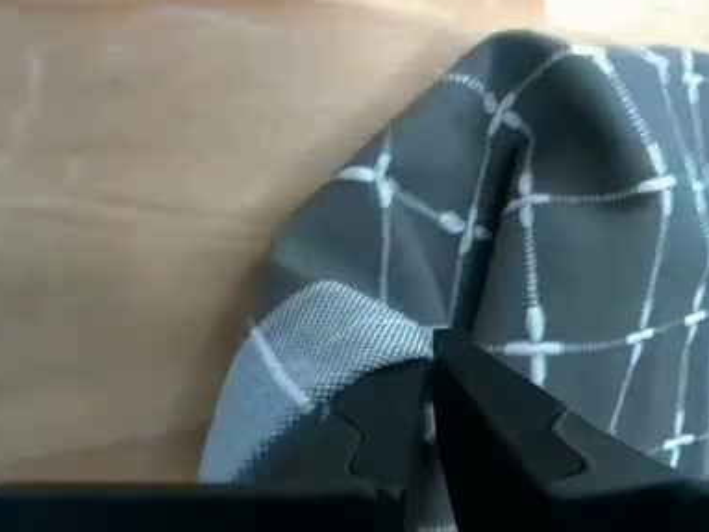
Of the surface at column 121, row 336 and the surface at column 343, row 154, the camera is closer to the surface at column 121, row 336.
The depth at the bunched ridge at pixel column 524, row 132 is 14 centimeters.
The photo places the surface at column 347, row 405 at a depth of 7 centimeters.
